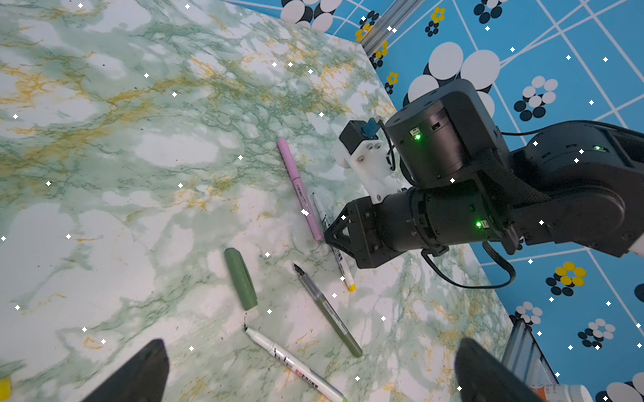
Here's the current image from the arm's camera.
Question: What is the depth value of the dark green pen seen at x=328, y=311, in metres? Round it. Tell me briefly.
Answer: Roughly 0.34 meters.

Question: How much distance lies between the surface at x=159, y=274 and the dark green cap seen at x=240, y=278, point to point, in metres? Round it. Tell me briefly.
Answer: I get 0.07 meters.

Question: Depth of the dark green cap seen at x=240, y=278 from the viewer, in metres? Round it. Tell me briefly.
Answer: 0.28 meters, roughly.

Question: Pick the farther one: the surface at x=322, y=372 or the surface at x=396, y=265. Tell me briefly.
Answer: The surface at x=396, y=265 is more distant.

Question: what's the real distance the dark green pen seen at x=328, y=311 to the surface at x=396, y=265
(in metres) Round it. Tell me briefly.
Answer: Best guess: 0.17 meters.

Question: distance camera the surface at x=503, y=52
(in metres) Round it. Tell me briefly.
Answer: The camera is 0.62 meters from the surface at x=503, y=52.

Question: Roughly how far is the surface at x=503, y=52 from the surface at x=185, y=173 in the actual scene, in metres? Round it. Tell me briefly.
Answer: About 0.66 meters.

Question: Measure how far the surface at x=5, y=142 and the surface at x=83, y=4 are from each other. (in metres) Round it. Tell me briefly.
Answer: Straight line: 0.17 meters.

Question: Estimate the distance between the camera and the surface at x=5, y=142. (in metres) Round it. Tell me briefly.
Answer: Looks like 0.21 meters.

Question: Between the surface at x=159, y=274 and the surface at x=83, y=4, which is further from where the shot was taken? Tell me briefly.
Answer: The surface at x=83, y=4 is deeper.

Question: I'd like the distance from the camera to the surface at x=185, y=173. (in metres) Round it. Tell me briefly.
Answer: 0.30 meters.

